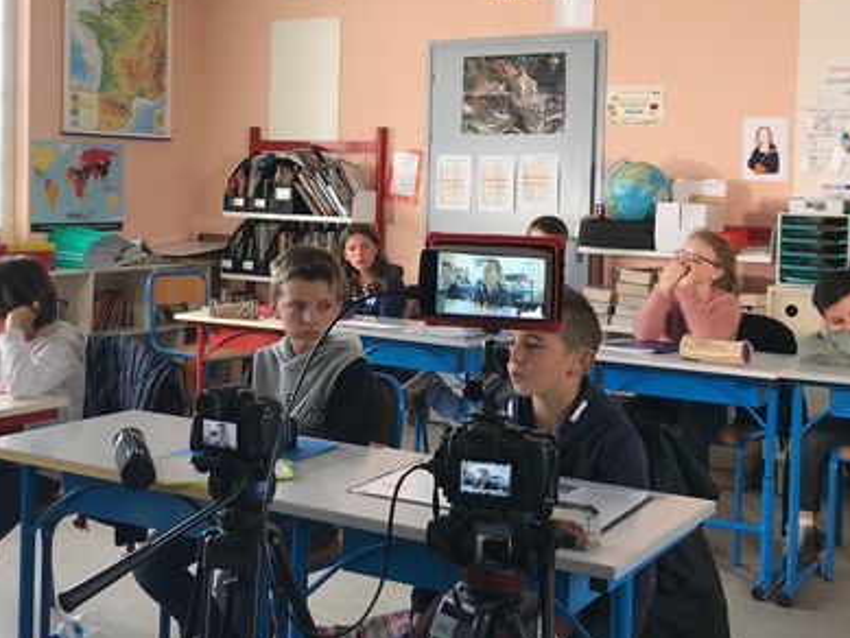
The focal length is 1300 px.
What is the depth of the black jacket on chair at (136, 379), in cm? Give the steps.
Edges: (85, 375), (183, 375)
Actual span ≈ 26.5 cm
Span in pixels = 183 - 85 = 98 px
Distance from the camera = focal length · actual span / span in pixels = 1300 · 26.5 / 98 = 351.5 cm
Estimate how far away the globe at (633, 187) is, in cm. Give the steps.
Edges: (603, 190), (671, 190)
Actual span ≈ 31.7 cm
Span in pixels = 671 - 603 = 68 px
Distance from the camera = focal length · actual span / span in pixels = 1300 · 31.7 / 68 = 606.0 cm
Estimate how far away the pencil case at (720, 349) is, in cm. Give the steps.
Edges: (677, 347), (752, 354)
Actual span ≈ 25.5 cm
Span in pixels = √((752 - 677)² + (354 - 347)²) = 75 px
Distance from the camera = focal length · actual span / span in pixels = 1300 · 25.5 / 75 = 442.0 cm
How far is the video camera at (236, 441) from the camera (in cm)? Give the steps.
Edges: (220, 386), (220, 497)
Actual span ≈ 15.5 cm
Span in pixels = 497 - 386 = 111 px
Distance from the camera = focal length · actual span / span in pixels = 1300 · 15.5 / 111 = 181.5 cm
